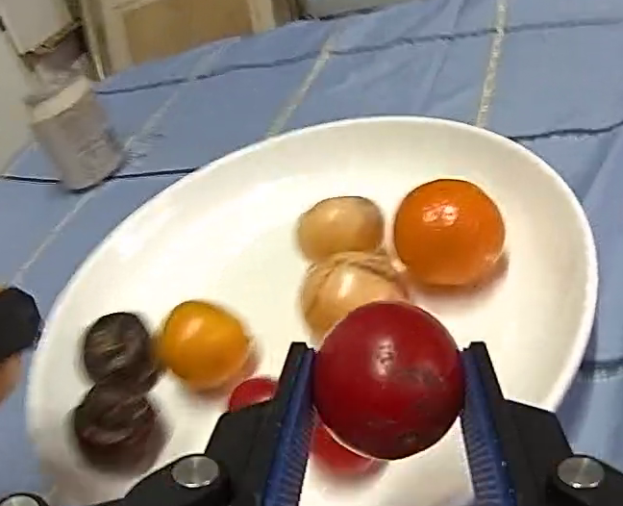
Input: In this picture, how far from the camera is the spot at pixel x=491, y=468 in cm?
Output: about 8.3 cm
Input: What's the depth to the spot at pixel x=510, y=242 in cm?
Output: about 25.1 cm
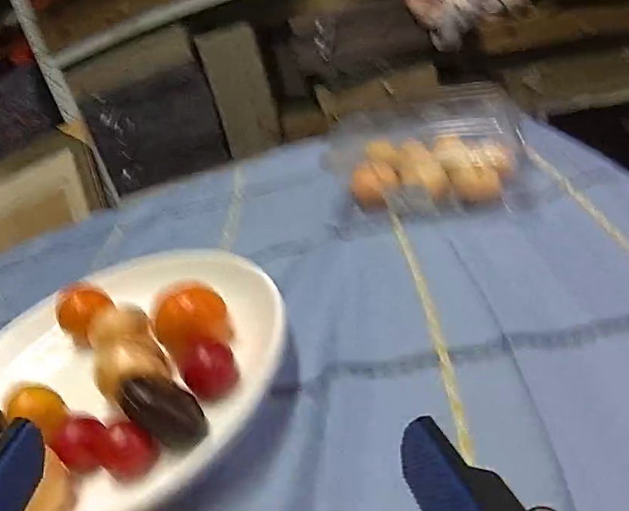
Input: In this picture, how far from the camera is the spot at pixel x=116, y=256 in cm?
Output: about 48.2 cm
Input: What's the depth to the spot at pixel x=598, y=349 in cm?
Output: about 21.5 cm
